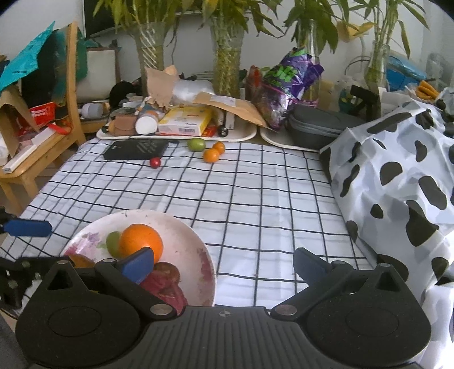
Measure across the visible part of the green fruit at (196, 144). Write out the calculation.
True size ~ 3.7 cm
Endpoints: (187, 144), (205, 144)
Apparent size = 205 - 187 = 18 px
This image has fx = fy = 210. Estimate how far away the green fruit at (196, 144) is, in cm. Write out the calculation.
Distance from the camera = focal length * true size / apparent size = 210 * 3.7 / 18 = 43.2 cm
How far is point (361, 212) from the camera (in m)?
0.278
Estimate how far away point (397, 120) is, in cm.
28.4
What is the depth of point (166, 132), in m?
0.479
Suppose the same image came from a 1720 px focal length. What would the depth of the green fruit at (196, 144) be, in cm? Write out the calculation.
Distance from the camera = focal length * true size / apparent size = 1720 * 3.7 / 18 = 353.6 cm
